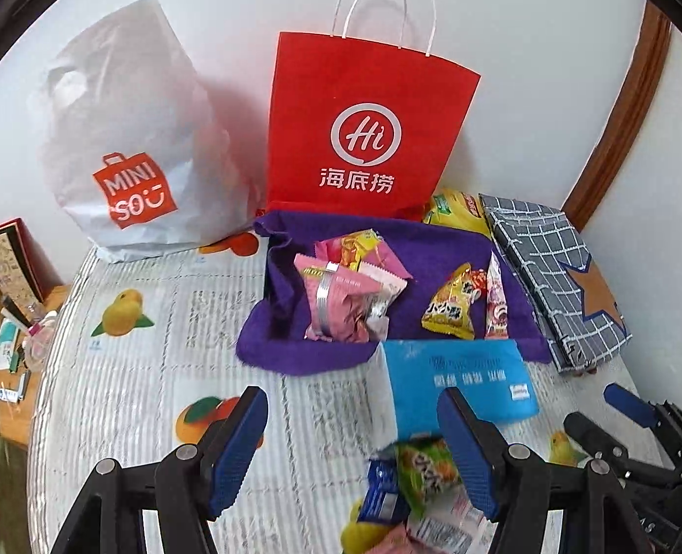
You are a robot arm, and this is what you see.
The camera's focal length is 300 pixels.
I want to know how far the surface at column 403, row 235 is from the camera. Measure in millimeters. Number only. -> 429
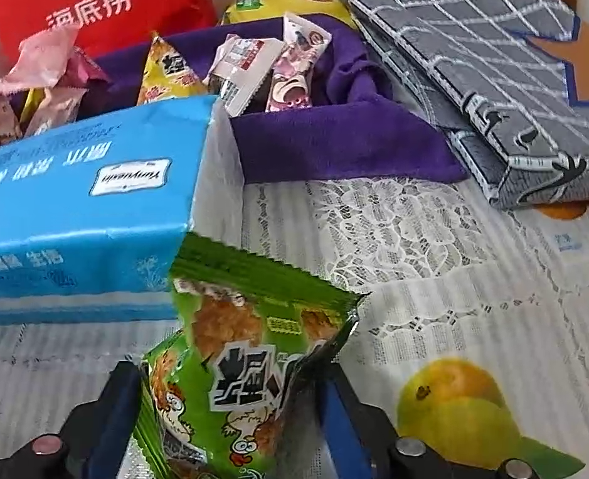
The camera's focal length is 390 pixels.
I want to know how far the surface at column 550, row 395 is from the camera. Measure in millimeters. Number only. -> 109
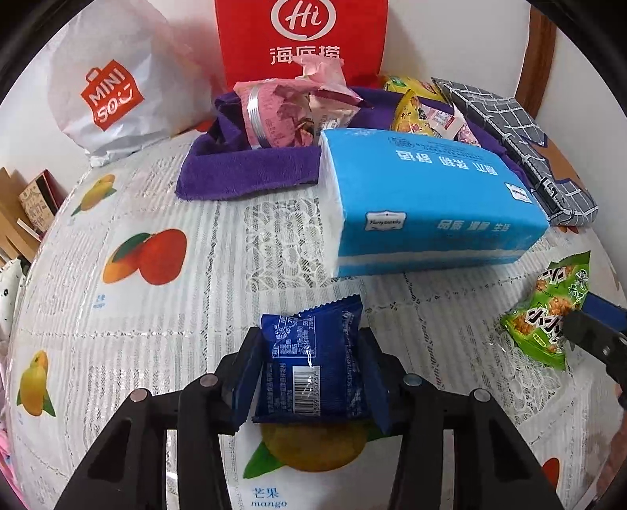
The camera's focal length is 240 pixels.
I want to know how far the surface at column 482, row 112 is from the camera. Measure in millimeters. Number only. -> 244
